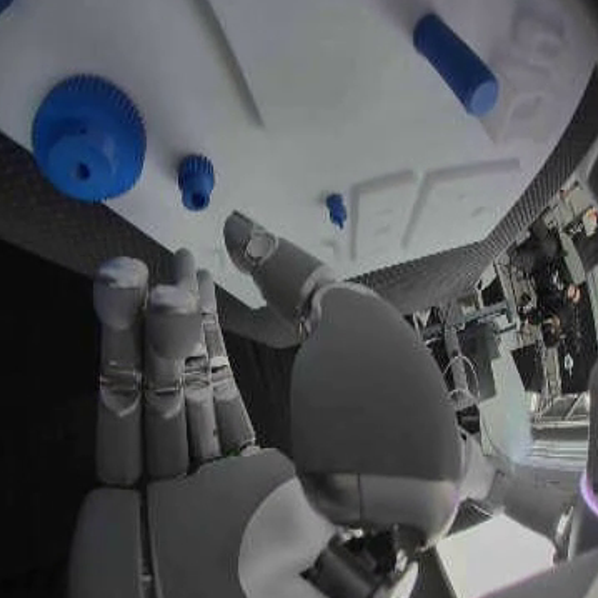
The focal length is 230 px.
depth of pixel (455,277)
17.5 inches
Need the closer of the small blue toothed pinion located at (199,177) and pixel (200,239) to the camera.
the small blue toothed pinion located at (199,177)
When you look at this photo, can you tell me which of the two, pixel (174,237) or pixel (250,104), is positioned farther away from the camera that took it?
pixel (174,237)
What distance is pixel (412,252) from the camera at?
11.3 inches
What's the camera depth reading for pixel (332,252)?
9.8 inches
